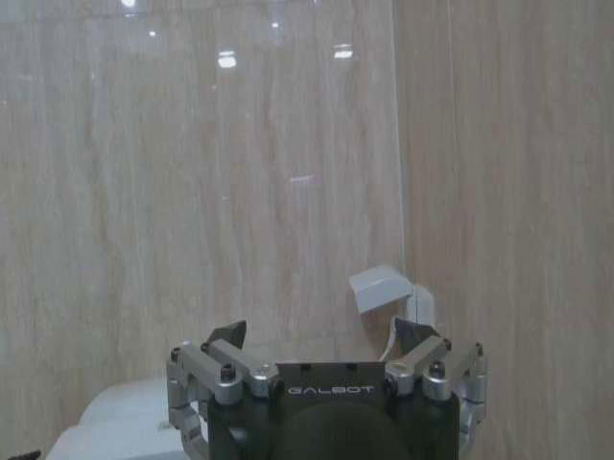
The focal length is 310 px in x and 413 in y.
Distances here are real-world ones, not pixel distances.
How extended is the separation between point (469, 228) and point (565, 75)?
20.6 cm

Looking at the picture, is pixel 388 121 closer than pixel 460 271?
No

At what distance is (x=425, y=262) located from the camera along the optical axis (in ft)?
2.102

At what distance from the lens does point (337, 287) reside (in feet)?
2.433

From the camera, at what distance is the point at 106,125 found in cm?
70.1

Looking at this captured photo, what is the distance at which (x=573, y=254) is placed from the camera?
305 millimetres

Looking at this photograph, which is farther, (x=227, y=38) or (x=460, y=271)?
(x=227, y=38)

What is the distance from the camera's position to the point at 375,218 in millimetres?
739

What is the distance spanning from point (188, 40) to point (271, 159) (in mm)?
272

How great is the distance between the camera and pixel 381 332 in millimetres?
751

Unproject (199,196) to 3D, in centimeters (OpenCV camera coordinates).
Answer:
(-25.4, -6.0, 71.5)

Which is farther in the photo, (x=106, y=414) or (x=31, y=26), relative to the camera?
(x=31, y=26)

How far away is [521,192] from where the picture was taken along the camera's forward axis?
36.7 cm

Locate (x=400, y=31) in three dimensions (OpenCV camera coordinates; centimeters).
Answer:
(20.0, -33.2, 68.7)

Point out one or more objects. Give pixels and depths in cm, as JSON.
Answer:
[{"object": "white wall box", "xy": [384, 287], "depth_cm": 61.3}]

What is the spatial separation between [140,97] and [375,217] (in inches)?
22.67

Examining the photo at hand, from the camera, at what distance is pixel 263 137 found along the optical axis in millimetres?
718

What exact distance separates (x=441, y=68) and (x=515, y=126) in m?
0.197
